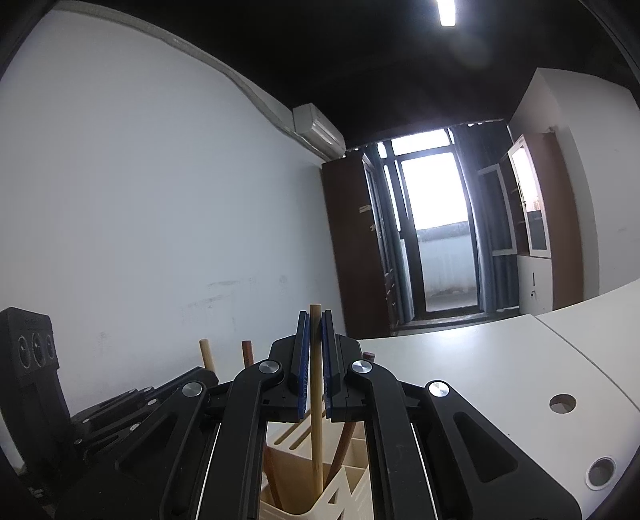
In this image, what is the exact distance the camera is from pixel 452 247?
285.6 centimetres

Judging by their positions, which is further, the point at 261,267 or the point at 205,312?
the point at 261,267

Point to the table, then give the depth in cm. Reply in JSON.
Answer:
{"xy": [480, 380], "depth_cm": 38.8}

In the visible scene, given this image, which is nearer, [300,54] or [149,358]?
[149,358]

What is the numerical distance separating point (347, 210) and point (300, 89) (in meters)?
1.379

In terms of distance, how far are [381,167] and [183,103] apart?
8.804 feet

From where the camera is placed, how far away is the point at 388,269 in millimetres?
2454

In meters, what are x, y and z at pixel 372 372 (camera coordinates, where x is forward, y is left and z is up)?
(0.076, -0.018, -0.037)

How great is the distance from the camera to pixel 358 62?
5.838 ft

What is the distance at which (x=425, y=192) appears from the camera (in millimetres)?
2939

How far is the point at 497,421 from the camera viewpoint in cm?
25.8

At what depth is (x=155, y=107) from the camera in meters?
0.734

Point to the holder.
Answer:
(340, 492)

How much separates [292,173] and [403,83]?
1684mm

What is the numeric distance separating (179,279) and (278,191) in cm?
98.7

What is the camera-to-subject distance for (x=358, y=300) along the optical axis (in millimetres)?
2281

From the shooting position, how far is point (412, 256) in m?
3.052

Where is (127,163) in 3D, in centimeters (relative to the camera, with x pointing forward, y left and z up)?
(64.2, 71.0, 36.9)

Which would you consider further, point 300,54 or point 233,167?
point 300,54

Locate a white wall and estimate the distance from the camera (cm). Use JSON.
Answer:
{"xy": [140, 220], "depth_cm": 70.1}
